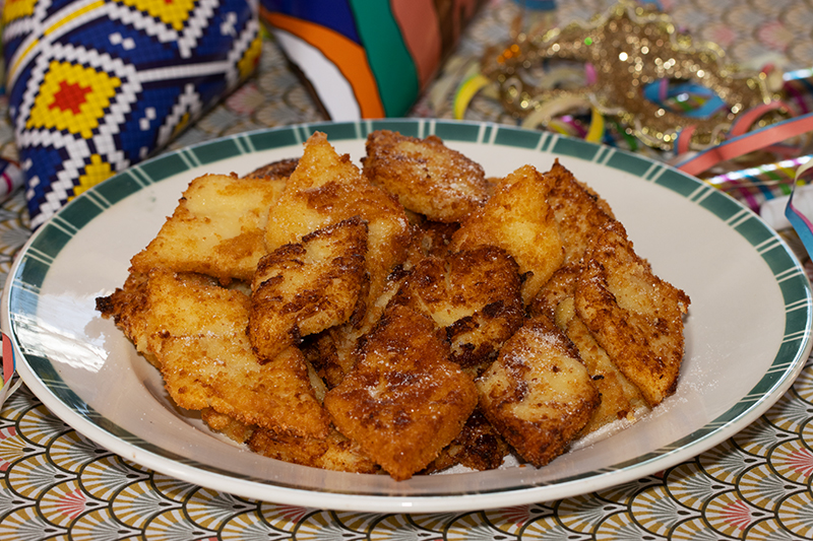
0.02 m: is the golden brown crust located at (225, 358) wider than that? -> Yep
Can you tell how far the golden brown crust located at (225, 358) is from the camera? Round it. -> 40 cm
